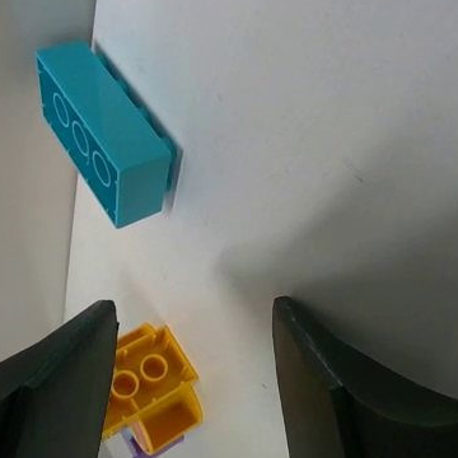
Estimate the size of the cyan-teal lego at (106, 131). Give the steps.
Actual size ≈ 7.1 cm
Edges: (51, 48), (159, 209)
Apparent size = √((159 − 51)² + (209 − 48)²) = 194 px
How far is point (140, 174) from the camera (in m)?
0.164
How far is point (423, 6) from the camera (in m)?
0.080
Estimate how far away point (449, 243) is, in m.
0.093
